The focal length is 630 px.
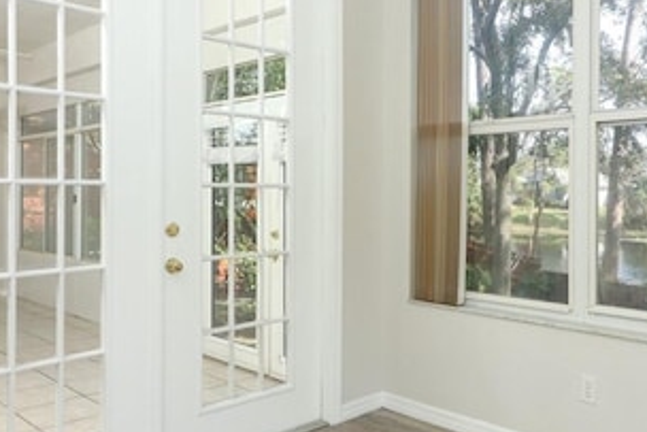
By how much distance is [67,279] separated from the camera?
2.47 meters

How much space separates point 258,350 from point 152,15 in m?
1.62

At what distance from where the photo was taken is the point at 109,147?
8.38 ft

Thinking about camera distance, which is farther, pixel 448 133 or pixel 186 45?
pixel 448 133

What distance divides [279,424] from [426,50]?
2.10m

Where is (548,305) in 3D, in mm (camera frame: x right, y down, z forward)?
(1090, 430, 2993)

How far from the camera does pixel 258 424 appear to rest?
311cm

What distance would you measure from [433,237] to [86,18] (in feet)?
6.43

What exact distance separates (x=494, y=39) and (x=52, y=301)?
238 cm

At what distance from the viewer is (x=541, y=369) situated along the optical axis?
291 cm

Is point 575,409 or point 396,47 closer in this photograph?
point 575,409

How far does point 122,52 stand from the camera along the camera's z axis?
8.44 ft

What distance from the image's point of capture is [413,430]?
327 centimetres

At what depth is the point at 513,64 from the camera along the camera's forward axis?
310 centimetres

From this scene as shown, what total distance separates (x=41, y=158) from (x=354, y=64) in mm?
1687

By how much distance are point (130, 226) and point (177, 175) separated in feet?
0.98

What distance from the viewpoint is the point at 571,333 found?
2794 mm

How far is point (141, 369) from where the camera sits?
2678mm

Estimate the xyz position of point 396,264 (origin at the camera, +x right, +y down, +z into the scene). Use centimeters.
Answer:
(42, 27, 356)

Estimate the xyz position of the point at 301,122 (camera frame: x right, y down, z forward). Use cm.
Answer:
(-11, -48, 323)
